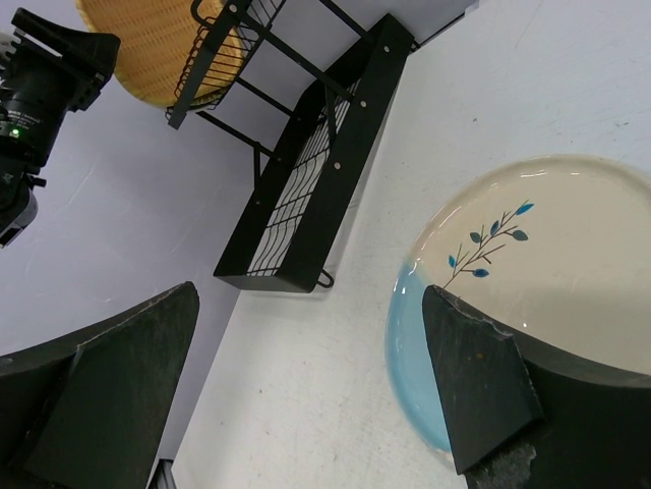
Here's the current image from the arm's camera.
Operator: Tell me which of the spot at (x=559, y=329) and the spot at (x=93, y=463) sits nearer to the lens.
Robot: spot at (x=93, y=463)
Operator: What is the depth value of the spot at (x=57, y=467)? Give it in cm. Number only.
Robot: 7.5
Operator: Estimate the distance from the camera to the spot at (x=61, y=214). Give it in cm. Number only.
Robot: 67.3
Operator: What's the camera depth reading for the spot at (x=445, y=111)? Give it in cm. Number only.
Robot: 42.1
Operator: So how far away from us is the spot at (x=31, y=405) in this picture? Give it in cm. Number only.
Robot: 6.6
